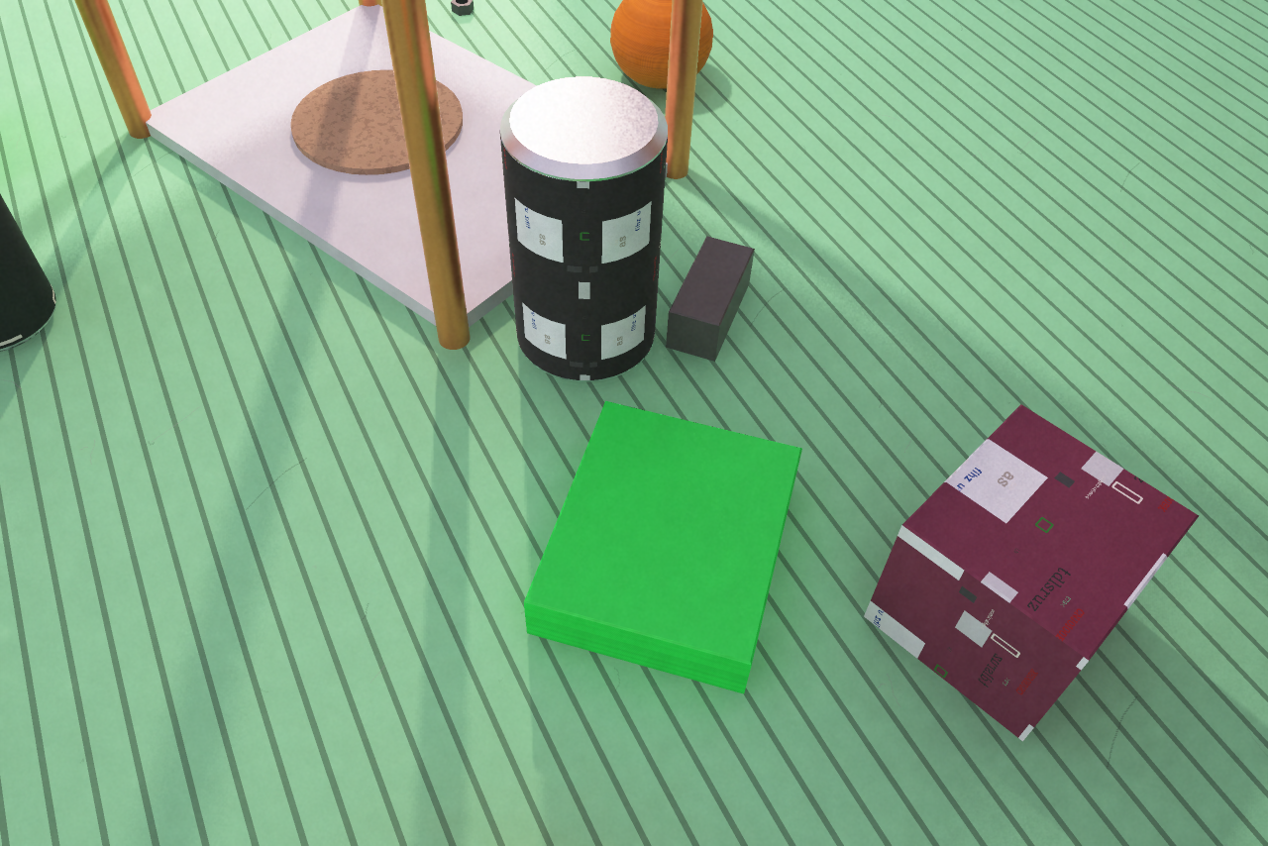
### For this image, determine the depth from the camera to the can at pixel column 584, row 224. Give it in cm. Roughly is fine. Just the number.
40

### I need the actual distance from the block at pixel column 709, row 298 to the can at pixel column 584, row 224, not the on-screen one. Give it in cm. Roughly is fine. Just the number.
10

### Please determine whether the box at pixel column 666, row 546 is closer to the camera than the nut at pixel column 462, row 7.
yep

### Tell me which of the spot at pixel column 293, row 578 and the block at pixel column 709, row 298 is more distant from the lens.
block at pixel column 709, row 298

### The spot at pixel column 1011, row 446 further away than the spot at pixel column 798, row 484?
nope

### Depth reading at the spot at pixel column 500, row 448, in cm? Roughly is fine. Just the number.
45

